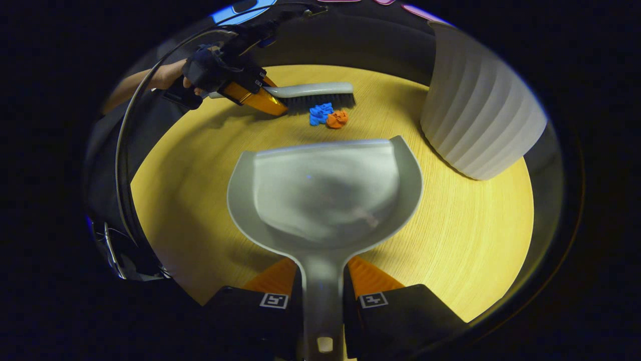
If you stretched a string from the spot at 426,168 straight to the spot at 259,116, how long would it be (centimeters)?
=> 30.4 centimeters.
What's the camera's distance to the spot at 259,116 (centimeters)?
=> 26.7 centimeters.
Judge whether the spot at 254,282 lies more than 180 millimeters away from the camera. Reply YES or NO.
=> NO.
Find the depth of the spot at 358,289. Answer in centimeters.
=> 7.8 centimeters.
